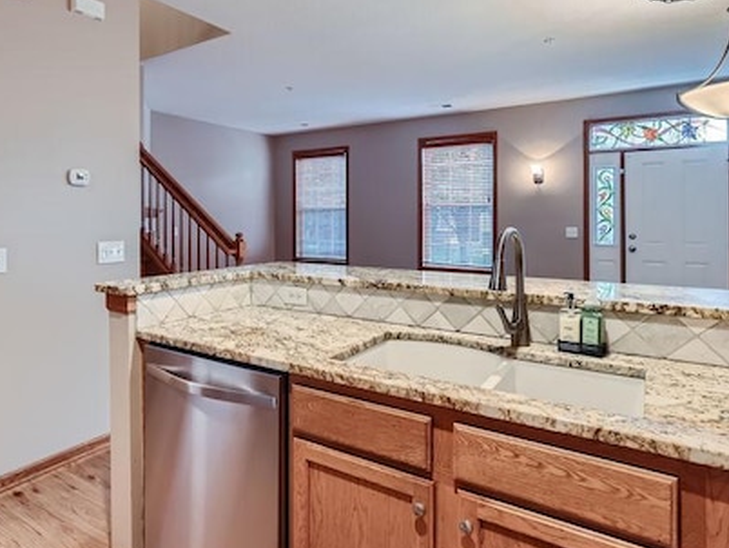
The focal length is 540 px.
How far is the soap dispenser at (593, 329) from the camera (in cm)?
157.6
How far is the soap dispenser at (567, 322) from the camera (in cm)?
161.3
